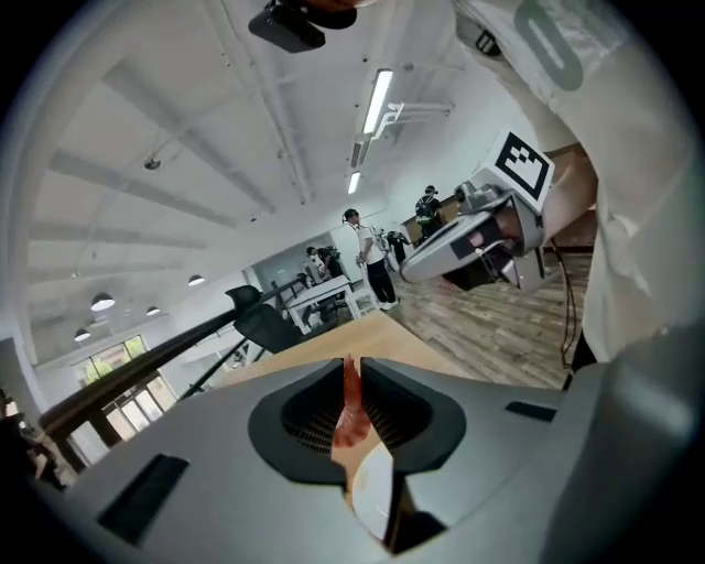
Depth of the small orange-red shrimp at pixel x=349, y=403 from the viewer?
About 0.097 m.
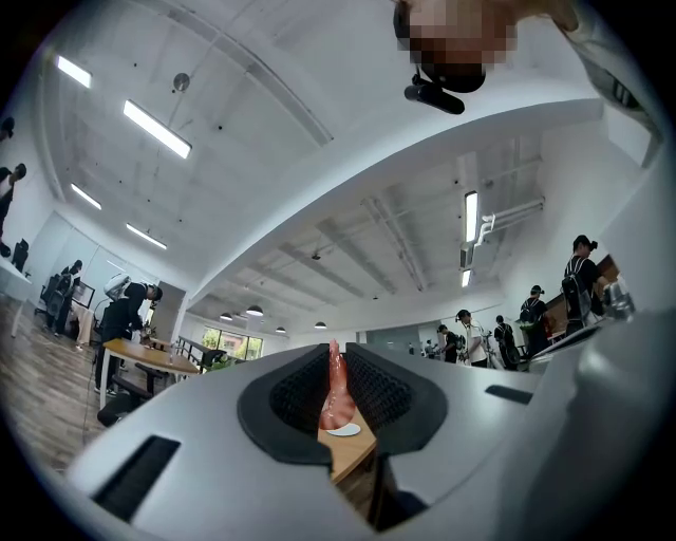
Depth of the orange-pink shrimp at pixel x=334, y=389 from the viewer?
About 0.098 m.
